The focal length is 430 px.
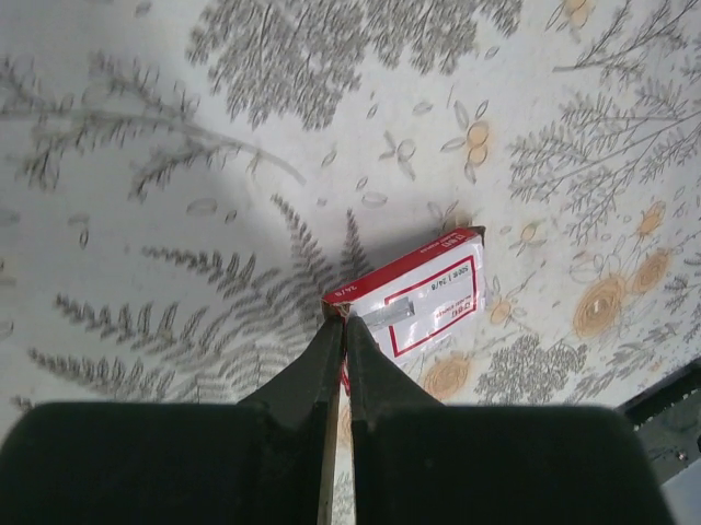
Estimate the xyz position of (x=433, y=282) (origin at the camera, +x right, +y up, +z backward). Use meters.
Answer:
(0.030, -0.005, -0.159)

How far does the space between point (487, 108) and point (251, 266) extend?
0.343 ft

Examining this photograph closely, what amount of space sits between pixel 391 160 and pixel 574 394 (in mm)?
216

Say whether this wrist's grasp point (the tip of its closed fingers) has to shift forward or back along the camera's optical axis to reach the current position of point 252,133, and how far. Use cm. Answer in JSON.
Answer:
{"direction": "back", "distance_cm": 2.0}

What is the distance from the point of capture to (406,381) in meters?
0.088

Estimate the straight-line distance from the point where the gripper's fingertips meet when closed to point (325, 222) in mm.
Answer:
35

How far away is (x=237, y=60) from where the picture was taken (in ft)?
0.390

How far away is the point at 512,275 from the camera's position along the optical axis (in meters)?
0.202

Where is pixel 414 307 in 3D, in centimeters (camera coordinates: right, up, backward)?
(2.3, -1.5, -15.7)

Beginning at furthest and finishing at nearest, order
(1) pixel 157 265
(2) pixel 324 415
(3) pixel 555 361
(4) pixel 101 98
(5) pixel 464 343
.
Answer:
(3) pixel 555 361
(5) pixel 464 343
(1) pixel 157 265
(4) pixel 101 98
(2) pixel 324 415

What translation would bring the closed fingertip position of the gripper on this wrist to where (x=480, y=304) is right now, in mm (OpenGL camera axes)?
(57, 3, -29)

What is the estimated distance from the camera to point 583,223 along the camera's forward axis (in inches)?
8.18

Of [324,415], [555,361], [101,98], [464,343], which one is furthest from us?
[555,361]

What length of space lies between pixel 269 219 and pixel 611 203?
0.564 ft

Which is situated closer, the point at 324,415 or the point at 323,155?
the point at 324,415

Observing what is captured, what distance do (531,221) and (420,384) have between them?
93 millimetres

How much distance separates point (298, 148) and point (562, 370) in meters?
0.212

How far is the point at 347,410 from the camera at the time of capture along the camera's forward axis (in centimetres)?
19.4

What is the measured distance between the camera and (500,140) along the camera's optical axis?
0.548ft

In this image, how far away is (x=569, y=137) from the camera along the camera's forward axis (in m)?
0.181

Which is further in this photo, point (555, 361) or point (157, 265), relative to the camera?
point (555, 361)

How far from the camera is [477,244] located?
0.165 m

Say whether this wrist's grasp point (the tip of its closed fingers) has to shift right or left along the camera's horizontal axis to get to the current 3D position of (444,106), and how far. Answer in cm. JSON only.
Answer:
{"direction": "right", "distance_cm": 3.6}

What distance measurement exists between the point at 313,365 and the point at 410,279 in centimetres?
6.5

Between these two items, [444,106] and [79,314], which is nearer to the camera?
[79,314]

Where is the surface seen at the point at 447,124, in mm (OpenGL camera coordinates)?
(34, 53, -155)

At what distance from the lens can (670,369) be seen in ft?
1.044
